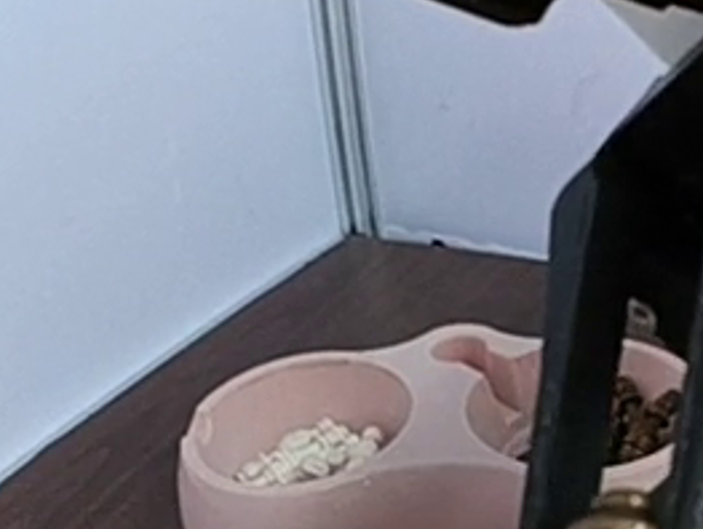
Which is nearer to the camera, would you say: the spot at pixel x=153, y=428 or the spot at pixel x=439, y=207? The spot at pixel x=153, y=428
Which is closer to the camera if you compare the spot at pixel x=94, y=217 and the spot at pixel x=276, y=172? The spot at pixel x=94, y=217
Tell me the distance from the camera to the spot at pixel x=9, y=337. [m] Around 0.614 m
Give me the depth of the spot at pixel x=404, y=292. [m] Around 0.732 m
